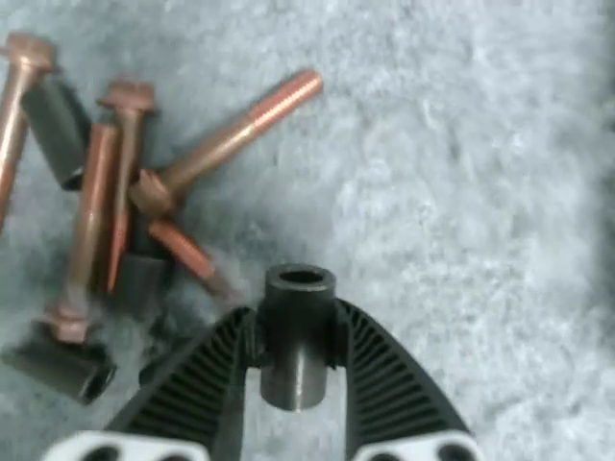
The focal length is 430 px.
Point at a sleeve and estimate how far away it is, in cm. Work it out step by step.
Pixel: (292, 367)
Edges: (295, 264), (303, 408)
Span in pixels = √((303 − 295)² + (408 − 264)²) = 144 px
Physical span ≈ 4.0 cm
Depth = focal length × physical span ÷ span in pixels = 430 × 4.0 ÷ 144 = 11.9 cm
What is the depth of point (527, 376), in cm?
14.4
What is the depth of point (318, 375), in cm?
11.8
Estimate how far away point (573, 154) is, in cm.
14.5
